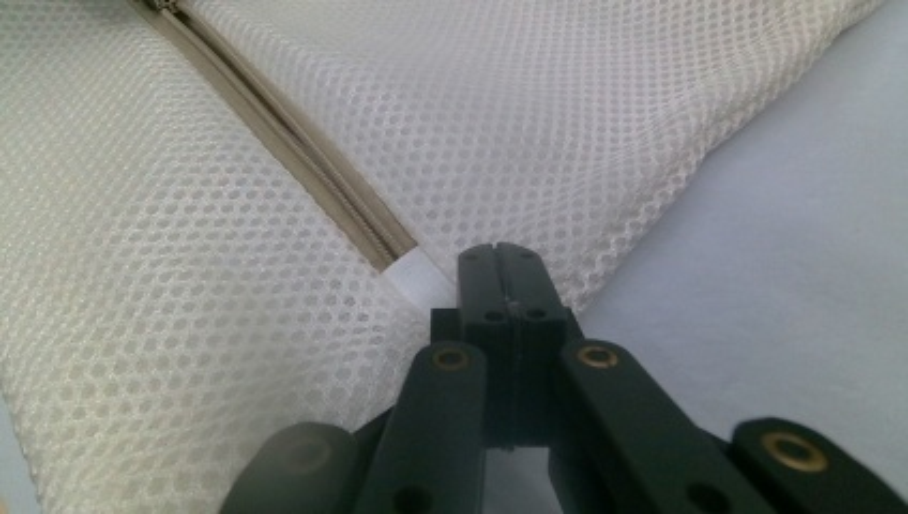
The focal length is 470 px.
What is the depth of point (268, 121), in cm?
13.6
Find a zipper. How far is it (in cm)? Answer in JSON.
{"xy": [298, 144], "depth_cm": 12.8}
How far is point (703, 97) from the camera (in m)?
0.130
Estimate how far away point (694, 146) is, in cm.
11.6
